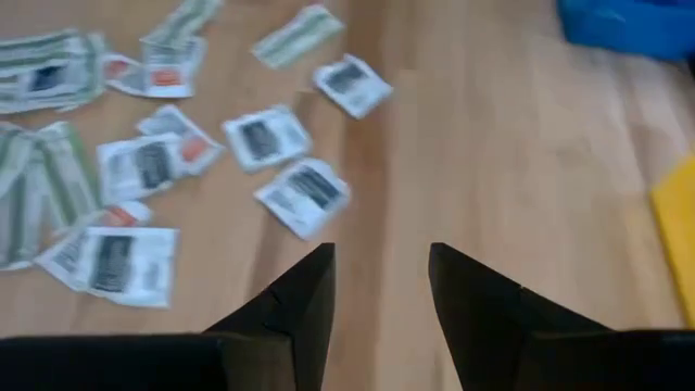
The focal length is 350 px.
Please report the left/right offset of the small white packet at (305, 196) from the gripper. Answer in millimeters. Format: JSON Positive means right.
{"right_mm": -45}

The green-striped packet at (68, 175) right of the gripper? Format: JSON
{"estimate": false}

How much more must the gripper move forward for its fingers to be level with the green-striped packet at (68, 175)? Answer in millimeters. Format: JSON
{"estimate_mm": 136}

